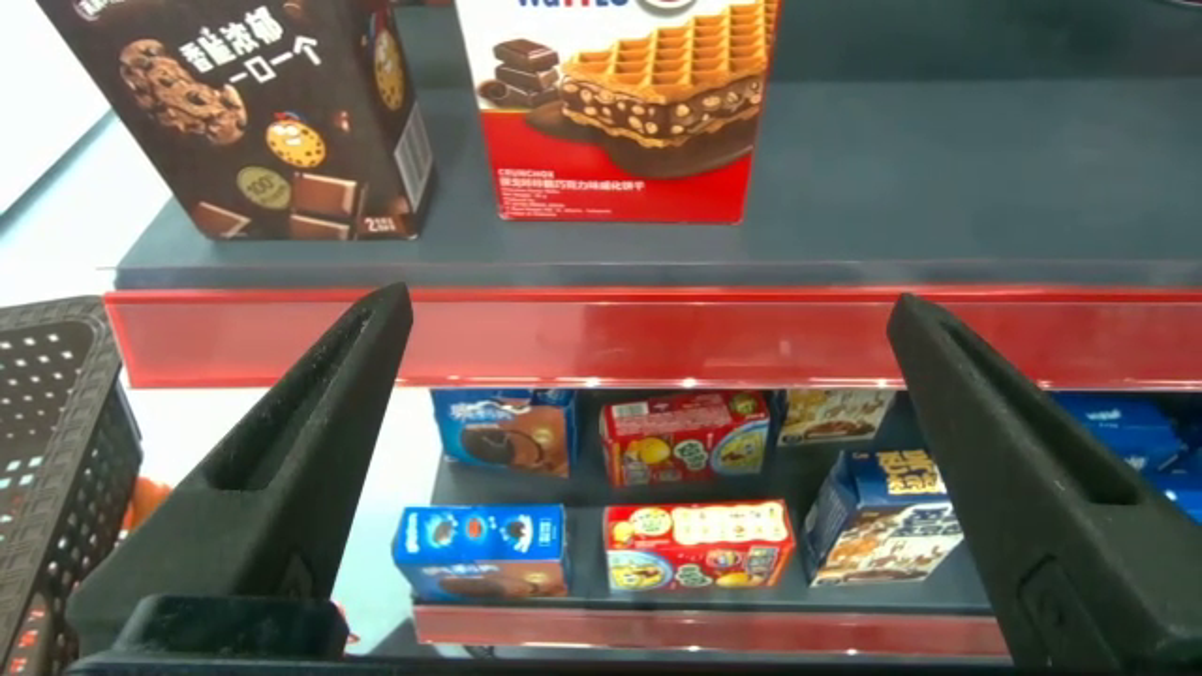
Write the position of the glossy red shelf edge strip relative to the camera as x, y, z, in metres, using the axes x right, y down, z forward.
-0.108, 0.233, 0.511
